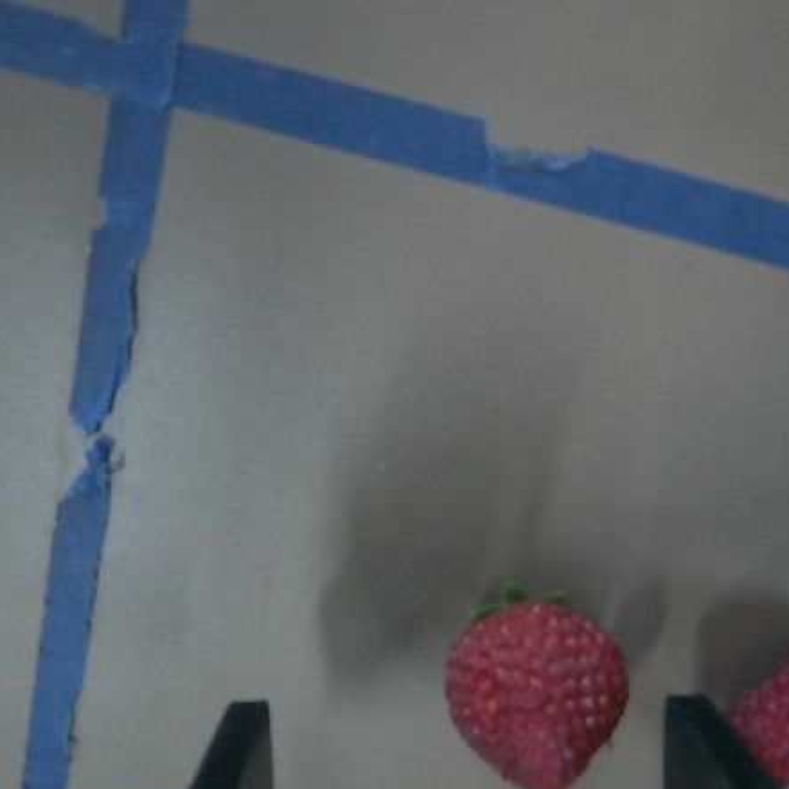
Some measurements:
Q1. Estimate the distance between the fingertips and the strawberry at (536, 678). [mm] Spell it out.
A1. thirty-three millimetres

